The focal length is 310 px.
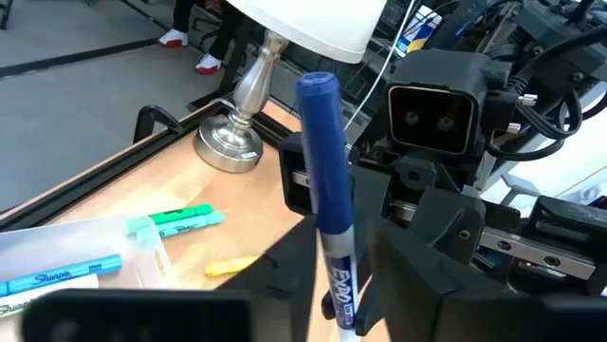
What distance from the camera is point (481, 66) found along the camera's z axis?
0.158m

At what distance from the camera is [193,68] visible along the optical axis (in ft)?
8.502

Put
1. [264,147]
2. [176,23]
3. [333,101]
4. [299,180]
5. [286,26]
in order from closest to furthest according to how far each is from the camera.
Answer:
[333,101] → [299,180] → [286,26] → [264,147] → [176,23]

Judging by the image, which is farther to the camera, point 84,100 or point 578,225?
point 84,100

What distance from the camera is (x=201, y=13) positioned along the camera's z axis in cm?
287.6

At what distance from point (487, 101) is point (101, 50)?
2.696 meters

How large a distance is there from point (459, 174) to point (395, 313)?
0.441ft

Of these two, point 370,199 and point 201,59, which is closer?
point 370,199

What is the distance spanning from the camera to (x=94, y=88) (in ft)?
6.133

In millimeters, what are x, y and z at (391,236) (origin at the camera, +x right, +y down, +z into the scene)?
(23, 17, 84)

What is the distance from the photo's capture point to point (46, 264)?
33.2 cm

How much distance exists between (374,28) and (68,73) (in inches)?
84.65

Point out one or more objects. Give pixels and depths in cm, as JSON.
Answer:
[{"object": "blue-capped white marker", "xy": [321, 162], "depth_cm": 8.7}]

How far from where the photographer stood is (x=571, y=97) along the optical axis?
0.199m

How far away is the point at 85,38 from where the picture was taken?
7.252ft

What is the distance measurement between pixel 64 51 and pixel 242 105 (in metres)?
2.175

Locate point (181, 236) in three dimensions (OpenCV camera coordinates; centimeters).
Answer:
(-17.9, 8.9, 44.0)

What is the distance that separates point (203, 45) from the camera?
111.66 inches
